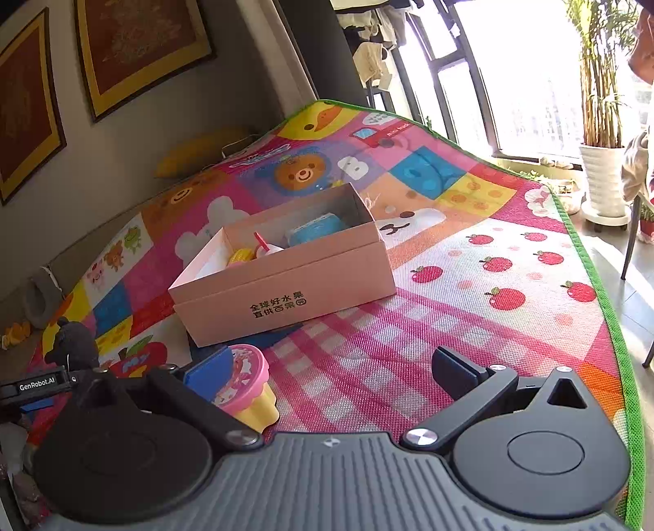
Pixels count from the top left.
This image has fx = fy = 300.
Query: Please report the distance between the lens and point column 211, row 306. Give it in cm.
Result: That's 25.4 cm.
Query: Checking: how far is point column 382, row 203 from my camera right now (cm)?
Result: About 45.9 cm from the camera.
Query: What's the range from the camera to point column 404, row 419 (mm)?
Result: Close to 145 mm.
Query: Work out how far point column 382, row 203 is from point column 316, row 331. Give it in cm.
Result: ~28.2 cm
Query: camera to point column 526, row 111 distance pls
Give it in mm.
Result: The camera is 1753 mm from point column 526, row 111.
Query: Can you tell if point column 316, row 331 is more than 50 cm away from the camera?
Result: No
